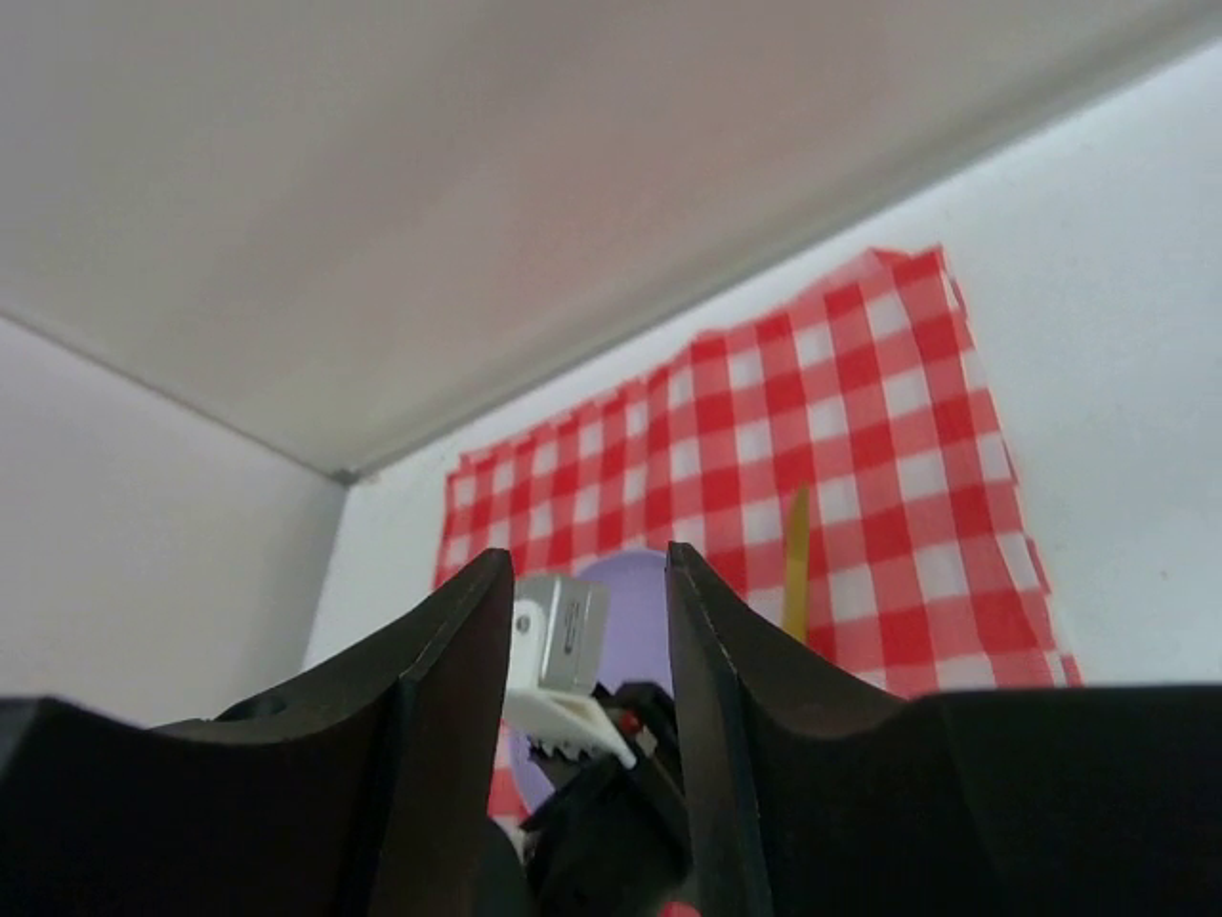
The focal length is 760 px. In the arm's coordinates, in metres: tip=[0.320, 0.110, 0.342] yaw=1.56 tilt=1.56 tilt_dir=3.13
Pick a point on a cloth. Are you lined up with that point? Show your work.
Cloth: at (900, 442)
Where the gripper would land if lowered straight down: (1054, 842)
Offset right in the picture: about -0.008 m
Offset up in the picture: about 0.233 m
Picture right, in the arm's axes = (cos(yaw), sin(yaw)) = (cos(1.56), sin(1.56)) = (0.011, 1.000)
Picture up, in the arm's axes = (-sin(yaw), cos(yaw)) = (-1.000, 0.011)
Move = offset right * picture right + offset up * picture up = -0.008 * (0.011, 1.000) + 0.233 * (-1.000, 0.011) = (-0.233, -0.005) m
New position = tip + move = (0.320, 0.110) + (-0.233, -0.005) = (0.087, 0.105) m
Distance to move = sqrt((-0.233)^2 + (-0.005)^2) = 0.233 m
Lined up (within 0.02 m)? 0.233 >= 0.02, so no
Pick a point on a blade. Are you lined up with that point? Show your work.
Blade: at (795, 554)
Where the gripper would land if lowered straight down: (1054, 842)
Offset right in the picture: about -0.091 m
Offset up in the picture: about 0.183 m
Picture right, in the arm's axes = (cos(yaw), sin(yaw)) = (cos(1.56), sin(1.56)) = (0.011, 1.000)
Picture up, in the arm's axes = (-sin(yaw), cos(yaw)) = (-1.000, 0.011)
Move = offset right * picture right + offset up * picture up = -0.091 * (0.011, 1.000) + 0.183 * (-1.000, 0.011) = (-0.184, -0.089) m
New position = tip + move = (0.320, 0.110) + (-0.184, -0.089) = (0.136, 0.021) m
Distance to move = sqrt((-0.184)^2 + (-0.089)^2) = 0.204 m
Lined up (within 0.02 m)? 0.204 >= 0.02, so no
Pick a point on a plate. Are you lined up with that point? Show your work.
Plate: at (642, 610)
Where the gripper would land if lowered straight down: (1054, 842)
Offset right in the picture: about -0.212 m
Offset up in the picture: about 0.185 m
Picture right, in the arm's axes = (cos(yaw), sin(yaw)) = (cos(1.56), sin(1.56)) = (0.011, 1.000)
Picture up, in the arm's axes = (-sin(yaw), cos(yaw)) = (-1.000, 0.011)
Move = offset right * picture right + offset up * picture up = -0.212 * (0.011, 1.000) + 0.185 * (-1.000, 0.011) = (-0.187, -0.210) m
New position = tip + move = (0.320, 0.110) + (-0.187, -0.210) = (0.133, -0.100) m
Distance to move = sqrt((-0.187)^2 + (-0.210)^2) = 0.281 m
Lined up (within 0.02 m)? 0.281 >= 0.02, so no
